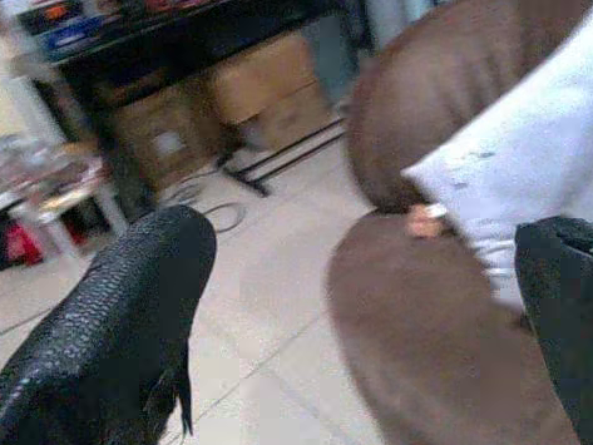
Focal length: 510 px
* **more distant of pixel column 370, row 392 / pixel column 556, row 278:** Pixel column 370, row 392.
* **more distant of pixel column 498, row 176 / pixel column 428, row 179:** Pixel column 428, row 179.
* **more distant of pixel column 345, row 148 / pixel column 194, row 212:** Pixel column 345, row 148.
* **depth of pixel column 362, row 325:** 739 millimeters.
